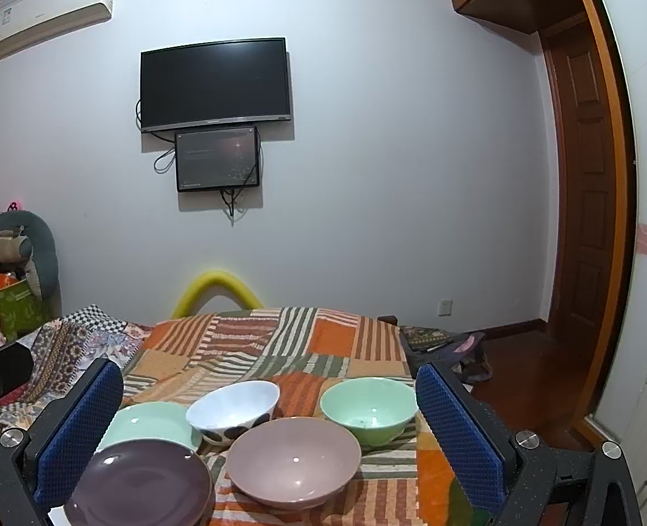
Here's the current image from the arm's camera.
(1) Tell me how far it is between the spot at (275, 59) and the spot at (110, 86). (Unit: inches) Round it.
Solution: approx. 34 in
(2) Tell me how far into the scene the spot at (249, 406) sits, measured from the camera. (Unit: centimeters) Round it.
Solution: approx. 52 cm
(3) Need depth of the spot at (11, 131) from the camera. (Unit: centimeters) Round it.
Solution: approx. 131 cm
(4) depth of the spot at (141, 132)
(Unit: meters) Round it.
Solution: approx. 1.49 m
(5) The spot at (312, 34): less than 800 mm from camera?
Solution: no
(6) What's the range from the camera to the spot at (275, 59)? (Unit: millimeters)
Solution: approx. 1477 mm
